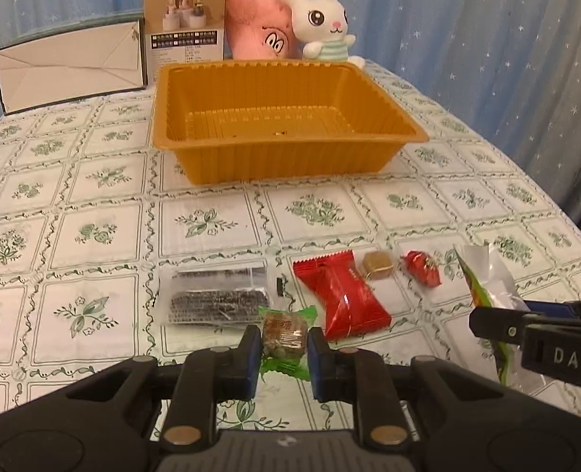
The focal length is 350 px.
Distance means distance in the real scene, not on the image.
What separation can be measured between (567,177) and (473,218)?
98.9 cm

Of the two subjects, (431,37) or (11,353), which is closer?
(11,353)

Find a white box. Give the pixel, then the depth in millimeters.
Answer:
(68, 72), 442 millimeters

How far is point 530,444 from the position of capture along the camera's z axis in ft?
0.154

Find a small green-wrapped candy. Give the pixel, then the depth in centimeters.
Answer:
[284,330], 14.3 centimeters

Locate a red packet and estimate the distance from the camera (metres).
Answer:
[343, 294], 0.223 metres

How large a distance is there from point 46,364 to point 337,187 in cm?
30.6

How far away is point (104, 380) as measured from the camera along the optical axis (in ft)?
0.254

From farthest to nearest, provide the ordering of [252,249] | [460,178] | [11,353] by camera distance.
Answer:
[460,178], [252,249], [11,353]

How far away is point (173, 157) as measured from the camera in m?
0.368

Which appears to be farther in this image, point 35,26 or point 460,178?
point 35,26

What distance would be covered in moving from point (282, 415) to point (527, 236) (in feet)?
1.090

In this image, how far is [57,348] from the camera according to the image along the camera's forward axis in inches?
7.67

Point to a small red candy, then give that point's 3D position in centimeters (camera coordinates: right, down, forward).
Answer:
(422, 269), at (10.5, 2.6, 26.7)

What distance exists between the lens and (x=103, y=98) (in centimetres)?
48.1

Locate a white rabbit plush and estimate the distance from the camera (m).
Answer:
(323, 21), 0.513 m

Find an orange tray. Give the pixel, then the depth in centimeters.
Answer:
[286, 162], 33.6 centimeters

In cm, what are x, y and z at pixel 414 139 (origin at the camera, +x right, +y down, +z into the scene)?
(12.4, -9.7, 33.0)

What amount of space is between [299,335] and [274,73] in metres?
0.395

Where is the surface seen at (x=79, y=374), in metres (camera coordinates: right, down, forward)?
(-0.136, 0.088, 0.185)

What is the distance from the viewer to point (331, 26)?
52.3cm

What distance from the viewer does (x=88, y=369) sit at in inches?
7.46

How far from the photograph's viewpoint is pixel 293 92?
46.1cm
